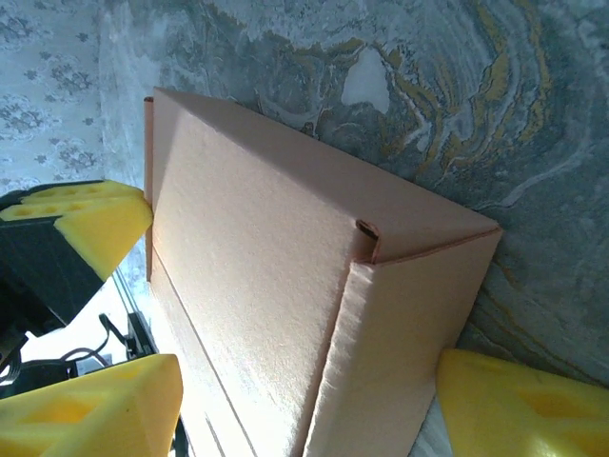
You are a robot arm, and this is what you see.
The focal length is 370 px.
**Quick one: depth of the spot at (329, 395)? (in centimetres) Use a full sentence.**
Seen from the camera, the spot at (329, 395) lies at a depth of 7.4 cm.

**Quick one: depth of the spot at (300, 291)? (in centimetres) Use a full sentence.**
Seen from the camera, the spot at (300, 291) lies at a depth of 7.9 cm.

**Quick one: depth of the spot at (357, 62)? (in centimetres) Use a full sentence.**
Seen from the camera, the spot at (357, 62) lies at a depth of 11.7 cm.

**Quick one: depth of the spot at (476, 136)? (in centimetres) Use a full sentence.**
Seen from the camera, the spot at (476, 136) lies at a depth of 8.8 cm.

**Quick one: depth of the spot at (390, 300)? (in centimetres) Use a full sentence.**
Seen from the camera, the spot at (390, 300) lies at a depth of 6.8 cm.

**Quick one: depth of the spot at (145, 395)? (in centimetres) Use a full sentence.**
Seen from the camera, the spot at (145, 395) lies at a depth of 7.5 cm.

